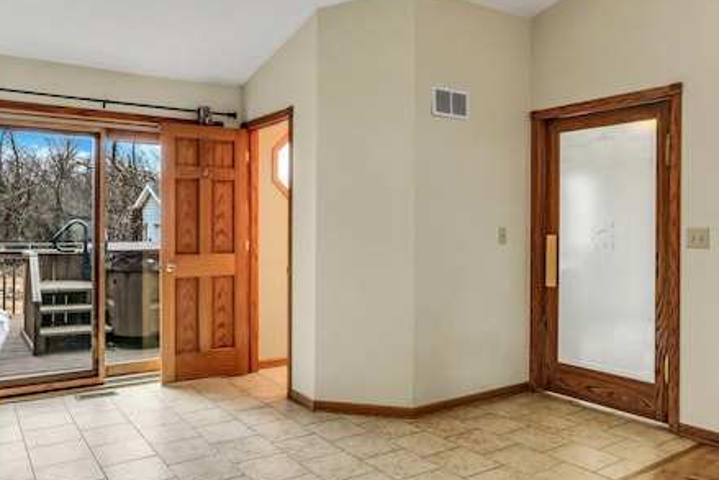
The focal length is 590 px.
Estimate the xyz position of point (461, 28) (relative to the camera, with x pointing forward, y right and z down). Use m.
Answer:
(4.24, 0.73, -1.53)

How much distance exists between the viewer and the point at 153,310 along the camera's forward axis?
5552 mm

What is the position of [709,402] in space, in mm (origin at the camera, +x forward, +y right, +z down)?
(3733, 2094, 965)

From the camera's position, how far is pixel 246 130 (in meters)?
5.05

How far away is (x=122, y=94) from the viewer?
4.59 m

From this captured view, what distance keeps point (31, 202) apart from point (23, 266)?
62 cm

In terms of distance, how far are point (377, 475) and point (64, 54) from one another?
3617 millimetres

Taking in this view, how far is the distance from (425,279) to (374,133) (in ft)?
3.47

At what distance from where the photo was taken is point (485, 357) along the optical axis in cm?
449

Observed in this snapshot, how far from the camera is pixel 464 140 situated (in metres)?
4.29

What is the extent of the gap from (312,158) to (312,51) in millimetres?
763

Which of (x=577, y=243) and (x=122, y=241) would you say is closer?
(x=577, y=243)

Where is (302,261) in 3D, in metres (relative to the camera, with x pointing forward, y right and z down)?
(4.36, -0.43, 0.15)

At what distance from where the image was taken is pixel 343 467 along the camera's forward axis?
128 inches

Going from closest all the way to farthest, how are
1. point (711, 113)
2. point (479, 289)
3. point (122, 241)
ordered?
1. point (711, 113)
2. point (479, 289)
3. point (122, 241)

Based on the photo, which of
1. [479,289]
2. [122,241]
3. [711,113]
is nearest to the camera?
[711,113]

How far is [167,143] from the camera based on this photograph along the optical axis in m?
4.71

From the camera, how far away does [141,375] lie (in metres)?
5.06

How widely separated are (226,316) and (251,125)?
5.42 feet

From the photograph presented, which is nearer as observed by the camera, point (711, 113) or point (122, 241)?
point (711, 113)

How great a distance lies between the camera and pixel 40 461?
3.29 meters

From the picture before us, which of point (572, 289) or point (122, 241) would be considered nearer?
point (572, 289)

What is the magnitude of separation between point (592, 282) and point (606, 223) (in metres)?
0.44
